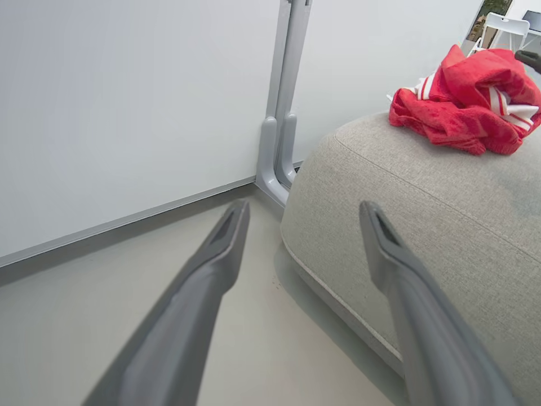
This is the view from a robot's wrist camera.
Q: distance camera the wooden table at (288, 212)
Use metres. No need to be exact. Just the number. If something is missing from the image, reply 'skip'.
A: skip
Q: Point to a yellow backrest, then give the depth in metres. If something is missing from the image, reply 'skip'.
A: skip
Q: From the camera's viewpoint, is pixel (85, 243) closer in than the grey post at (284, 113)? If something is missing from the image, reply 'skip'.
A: yep
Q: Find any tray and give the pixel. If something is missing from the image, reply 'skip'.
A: skip
